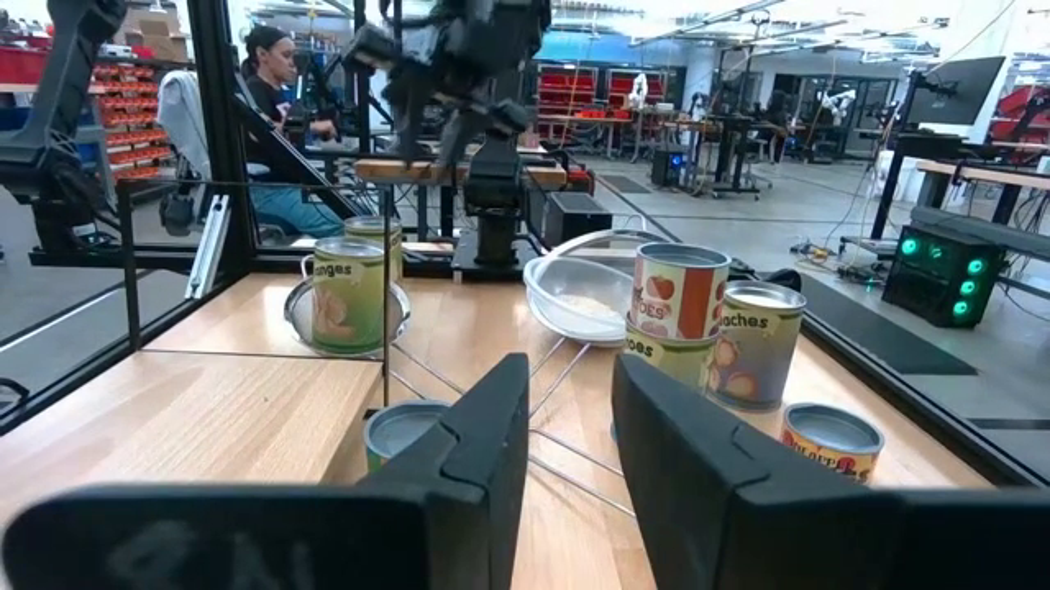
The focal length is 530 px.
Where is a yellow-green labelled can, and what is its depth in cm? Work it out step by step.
Position in the image: (348, 259)
Edge pixels: (314, 295), (383, 295)
Size in pixels = 383 - 314 = 69 px
True size ≈ 6.0 cm
Depth = focal length * true size / size in pixels = 530 * 6.0 / 69 = 46.1 cm
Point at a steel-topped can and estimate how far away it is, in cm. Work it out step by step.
Position in the image: (680, 269)
Edge pixels: (634, 286), (722, 296)
Size in pixels = sqrt((722 - 634)^2 + (296 - 286)^2) = 89 px
True size ≈ 5.8 cm
Depth = focal length * true size / size in pixels = 530 * 5.8 / 89 = 34.5 cm
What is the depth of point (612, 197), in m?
4.761
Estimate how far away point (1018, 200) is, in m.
3.489
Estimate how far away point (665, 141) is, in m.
5.273
